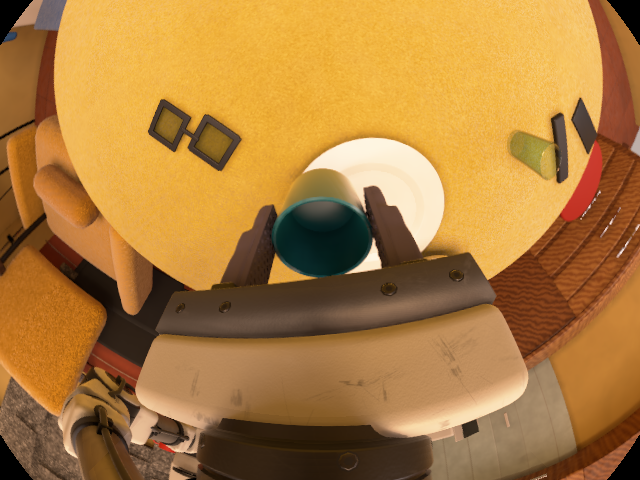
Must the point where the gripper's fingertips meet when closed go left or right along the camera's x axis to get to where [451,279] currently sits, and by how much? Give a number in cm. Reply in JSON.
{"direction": "right", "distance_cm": 3.7}

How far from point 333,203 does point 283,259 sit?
0.058 m

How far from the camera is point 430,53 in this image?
0.218 m

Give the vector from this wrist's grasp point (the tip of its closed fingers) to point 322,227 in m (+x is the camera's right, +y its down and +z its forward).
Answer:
(0.002, 0.012, 0.030)

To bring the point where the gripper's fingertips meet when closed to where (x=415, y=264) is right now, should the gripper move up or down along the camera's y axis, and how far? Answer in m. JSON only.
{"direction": "down", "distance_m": 0.029}

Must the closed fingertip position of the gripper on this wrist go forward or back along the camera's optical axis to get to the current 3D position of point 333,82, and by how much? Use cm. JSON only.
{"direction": "forward", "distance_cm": 10.8}

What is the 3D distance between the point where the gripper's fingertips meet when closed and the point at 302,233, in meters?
0.031

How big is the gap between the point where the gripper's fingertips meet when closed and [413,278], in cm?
10.1

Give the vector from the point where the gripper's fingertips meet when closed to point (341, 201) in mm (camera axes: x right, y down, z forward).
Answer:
(11, 2, -36)

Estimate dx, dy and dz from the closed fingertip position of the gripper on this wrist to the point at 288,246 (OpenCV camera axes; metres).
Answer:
(-0.022, 0.026, 0.000)

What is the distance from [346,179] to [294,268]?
7.1 cm

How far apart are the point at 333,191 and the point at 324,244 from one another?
2.31 inches

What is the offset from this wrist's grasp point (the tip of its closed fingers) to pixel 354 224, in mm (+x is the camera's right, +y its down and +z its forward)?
(25, 10, 13)

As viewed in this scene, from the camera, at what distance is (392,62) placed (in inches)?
9.26

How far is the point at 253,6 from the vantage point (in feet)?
0.594

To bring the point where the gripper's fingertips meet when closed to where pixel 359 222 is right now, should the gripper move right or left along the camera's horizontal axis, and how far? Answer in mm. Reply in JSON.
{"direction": "right", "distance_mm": 27}

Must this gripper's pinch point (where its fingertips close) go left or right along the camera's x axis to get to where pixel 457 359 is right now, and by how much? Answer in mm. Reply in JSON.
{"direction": "right", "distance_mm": 29}

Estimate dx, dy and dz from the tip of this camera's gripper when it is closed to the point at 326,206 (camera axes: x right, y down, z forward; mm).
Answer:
(5, -4, 18)

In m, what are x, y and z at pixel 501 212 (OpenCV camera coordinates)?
(0.392, -0.059, 0.374)

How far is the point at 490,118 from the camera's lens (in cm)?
26.5
